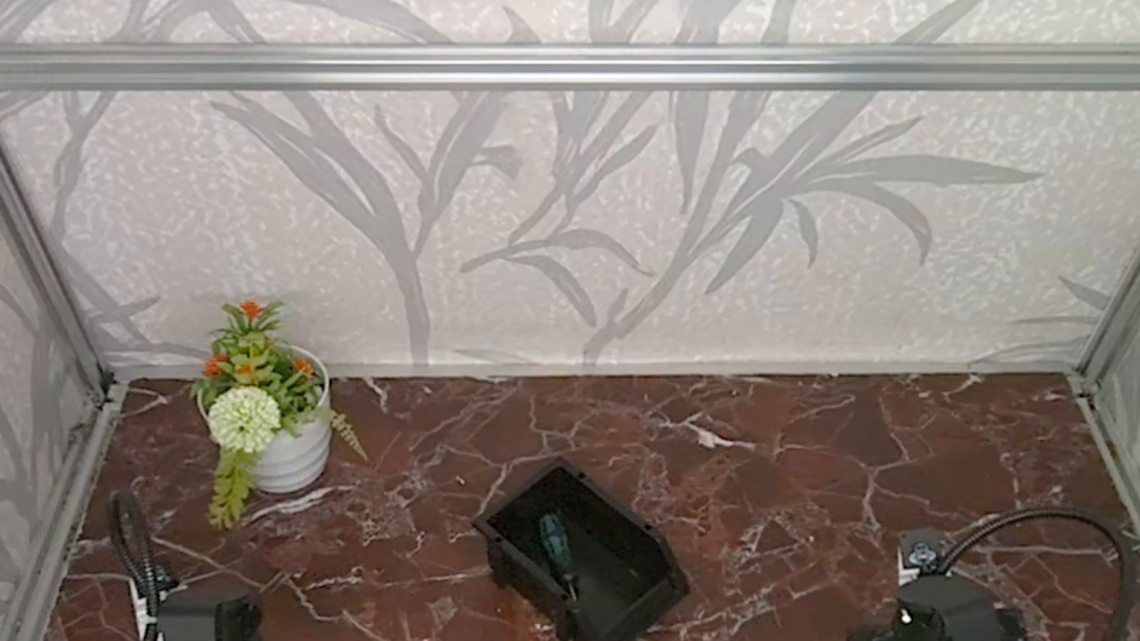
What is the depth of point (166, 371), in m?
1.261
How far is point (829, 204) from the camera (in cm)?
111.4
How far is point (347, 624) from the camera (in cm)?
102.7
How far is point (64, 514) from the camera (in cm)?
115.5
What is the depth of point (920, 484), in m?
1.143
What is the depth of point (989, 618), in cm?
71.6
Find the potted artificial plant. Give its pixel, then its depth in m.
(261, 399), 0.990 m
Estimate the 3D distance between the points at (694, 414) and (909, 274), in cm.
28.8
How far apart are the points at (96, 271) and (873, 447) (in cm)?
88.5
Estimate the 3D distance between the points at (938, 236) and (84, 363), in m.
0.979
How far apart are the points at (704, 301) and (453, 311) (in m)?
0.291
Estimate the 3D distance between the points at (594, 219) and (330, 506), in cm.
41.6
